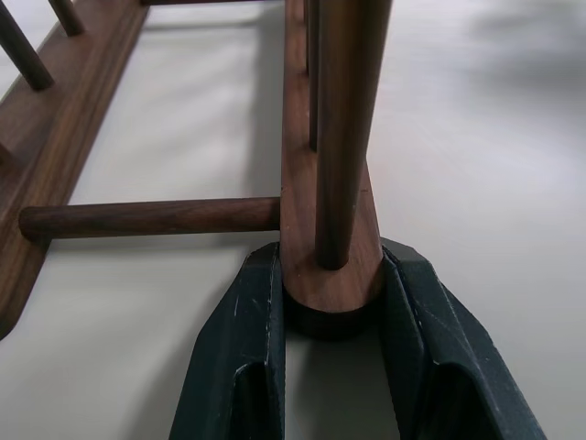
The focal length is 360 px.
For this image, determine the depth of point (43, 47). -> Approx. 6.2 inches
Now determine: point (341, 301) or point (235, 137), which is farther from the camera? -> Point (235, 137)
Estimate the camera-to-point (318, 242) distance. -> Approx. 3.1 inches
